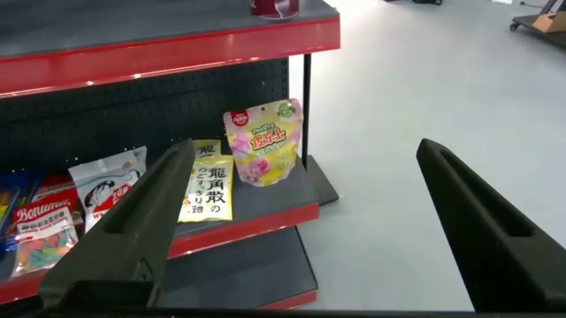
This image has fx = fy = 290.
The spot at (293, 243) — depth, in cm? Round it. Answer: 108
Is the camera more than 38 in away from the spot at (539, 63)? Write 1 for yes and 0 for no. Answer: 1
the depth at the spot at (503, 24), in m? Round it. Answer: 2.64
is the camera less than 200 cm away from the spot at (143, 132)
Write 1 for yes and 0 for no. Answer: 1
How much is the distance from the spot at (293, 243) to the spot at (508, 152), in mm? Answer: 1347
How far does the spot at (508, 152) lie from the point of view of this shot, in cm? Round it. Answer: 160
